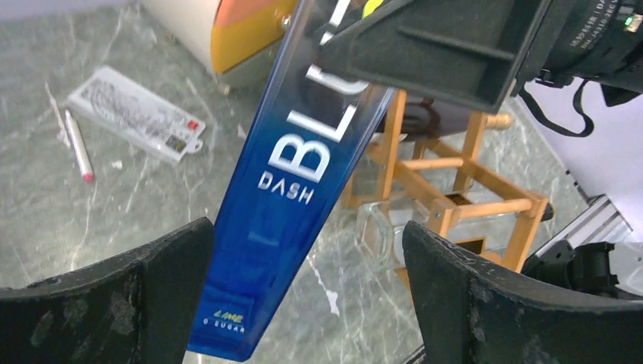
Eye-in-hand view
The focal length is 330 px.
Please tell me the depth of the spot at column 575, row 174 as seen from the camera.
74.4 cm
What's the range from the camera to the spot at column 614, row 81?
17.7 cm
How far is the spot at column 355, row 15 from the spot at column 614, row 81?
15.0 cm
What's the camera's distance to the spot at column 544, row 147?
71.1 cm
what is distance of the spot at column 239, row 170 to the camera
17.3 cm
Estimate depth: the spot at column 435, row 204.
30.3 cm
Please verify whether the lens is less than 30 cm from the spot at column 548, row 241.
nope
